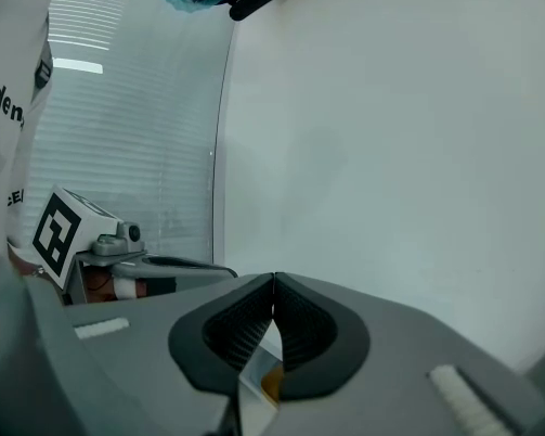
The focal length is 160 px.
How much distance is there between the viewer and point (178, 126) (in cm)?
43.3

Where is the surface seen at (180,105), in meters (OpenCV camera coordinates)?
(-0.309, -0.358, 0.423)

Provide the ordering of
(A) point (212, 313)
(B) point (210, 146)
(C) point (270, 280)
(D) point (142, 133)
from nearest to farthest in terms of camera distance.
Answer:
(A) point (212, 313) → (C) point (270, 280) → (D) point (142, 133) → (B) point (210, 146)

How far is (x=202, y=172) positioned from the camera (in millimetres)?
509

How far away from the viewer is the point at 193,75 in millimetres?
423

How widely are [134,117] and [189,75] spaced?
0.805 ft

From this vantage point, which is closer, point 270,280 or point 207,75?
point 270,280

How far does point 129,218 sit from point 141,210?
0.040 m

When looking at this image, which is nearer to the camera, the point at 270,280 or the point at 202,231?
the point at 270,280

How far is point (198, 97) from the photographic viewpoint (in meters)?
0.455

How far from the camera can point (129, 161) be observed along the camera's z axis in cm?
36.1

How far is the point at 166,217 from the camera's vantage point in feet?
1.482

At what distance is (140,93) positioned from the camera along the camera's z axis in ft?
1.094

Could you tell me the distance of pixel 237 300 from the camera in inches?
3.07

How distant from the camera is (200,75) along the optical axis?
17.27 inches

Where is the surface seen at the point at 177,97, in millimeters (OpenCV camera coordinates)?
(-320, -385, 408)

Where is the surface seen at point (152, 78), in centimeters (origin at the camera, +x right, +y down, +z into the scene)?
(-39.2, -42.6, 34.1)

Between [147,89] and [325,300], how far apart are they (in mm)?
653

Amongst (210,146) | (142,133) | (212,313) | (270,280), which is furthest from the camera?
(210,146)

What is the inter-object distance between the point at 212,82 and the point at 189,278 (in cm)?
66.6

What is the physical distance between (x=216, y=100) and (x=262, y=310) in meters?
0.660

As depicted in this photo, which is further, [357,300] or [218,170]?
[218,170]

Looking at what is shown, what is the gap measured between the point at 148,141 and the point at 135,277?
45.8 centimetres
